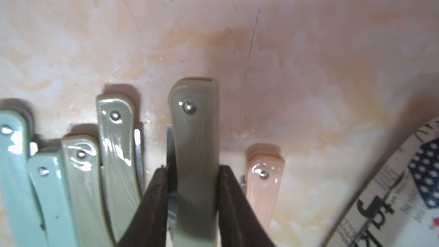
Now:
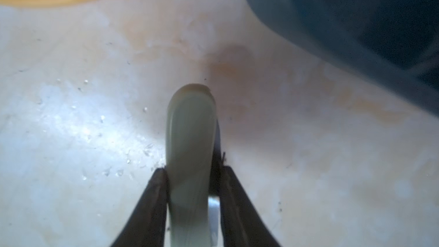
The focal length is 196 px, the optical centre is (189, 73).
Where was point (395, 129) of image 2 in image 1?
out of view
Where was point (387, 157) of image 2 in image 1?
out of view
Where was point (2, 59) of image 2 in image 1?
out of view
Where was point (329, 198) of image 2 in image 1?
out of view
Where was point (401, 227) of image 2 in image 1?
out of view
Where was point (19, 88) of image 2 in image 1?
out of view
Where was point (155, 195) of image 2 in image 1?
on the gripper
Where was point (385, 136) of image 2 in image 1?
out of view
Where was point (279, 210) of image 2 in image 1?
out of view
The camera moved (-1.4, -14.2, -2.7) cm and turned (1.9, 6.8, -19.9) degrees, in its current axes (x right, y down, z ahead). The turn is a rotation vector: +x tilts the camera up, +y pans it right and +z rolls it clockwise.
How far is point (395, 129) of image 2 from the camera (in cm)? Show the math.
Same point in image 1: out of view, so can't triangulate
Depth ≈ 13.4 cm
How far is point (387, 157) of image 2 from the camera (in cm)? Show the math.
Same point in image 1: out of view, so can't triangulate
Depth ≈ 13.7 cm
